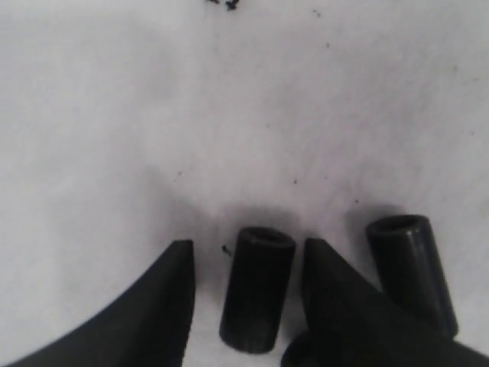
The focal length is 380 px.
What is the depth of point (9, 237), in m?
0.12
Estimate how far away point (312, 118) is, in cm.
11.5
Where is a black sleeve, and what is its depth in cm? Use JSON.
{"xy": [258, 289], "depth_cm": 10.3}
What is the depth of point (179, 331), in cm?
10.0
